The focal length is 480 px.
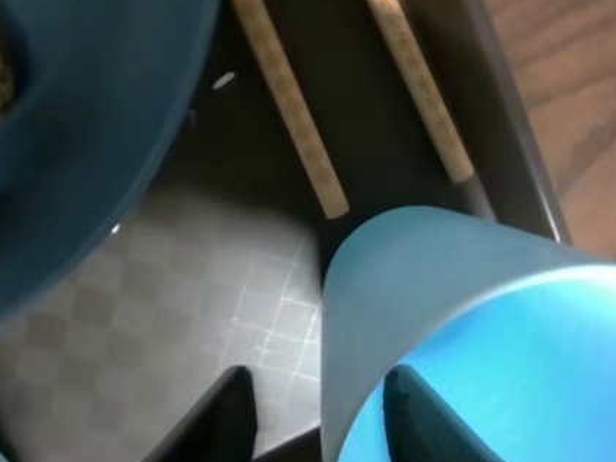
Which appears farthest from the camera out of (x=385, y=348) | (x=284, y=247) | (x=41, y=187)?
(x=284, y=247)

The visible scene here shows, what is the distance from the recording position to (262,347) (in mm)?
159

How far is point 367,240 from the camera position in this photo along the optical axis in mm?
126

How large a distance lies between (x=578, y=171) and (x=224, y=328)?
128 millimetres

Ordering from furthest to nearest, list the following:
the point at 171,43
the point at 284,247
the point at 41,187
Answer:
1. the point at 284,247
2. the point at 41,187
3. the point at 171,43

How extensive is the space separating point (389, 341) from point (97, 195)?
0.071 m

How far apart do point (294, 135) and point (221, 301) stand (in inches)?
2.27

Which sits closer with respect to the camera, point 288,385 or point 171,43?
point 171,43

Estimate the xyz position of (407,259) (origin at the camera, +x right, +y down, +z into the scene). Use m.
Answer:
(0.020, 0.006, 0.095)

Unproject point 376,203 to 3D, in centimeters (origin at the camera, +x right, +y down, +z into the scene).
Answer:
(2.2, -0.8, 14.8)

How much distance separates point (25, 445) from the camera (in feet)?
0.528

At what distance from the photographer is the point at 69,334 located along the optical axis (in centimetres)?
15.2

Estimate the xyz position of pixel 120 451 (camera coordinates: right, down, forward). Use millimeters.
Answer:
(-64, 75, 164)

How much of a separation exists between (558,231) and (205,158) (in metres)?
0.114

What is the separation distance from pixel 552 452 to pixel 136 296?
121 millimetres

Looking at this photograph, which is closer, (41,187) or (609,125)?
(41,187)

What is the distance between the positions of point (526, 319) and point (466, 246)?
0.159 feet

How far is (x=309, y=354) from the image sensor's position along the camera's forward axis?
0.161 m

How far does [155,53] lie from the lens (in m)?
0.105

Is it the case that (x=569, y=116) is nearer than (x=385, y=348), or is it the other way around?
(x=385, y=348)

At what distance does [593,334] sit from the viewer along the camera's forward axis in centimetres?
9.9

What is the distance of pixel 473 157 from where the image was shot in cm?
14.6

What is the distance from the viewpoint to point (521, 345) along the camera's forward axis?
0.122 m
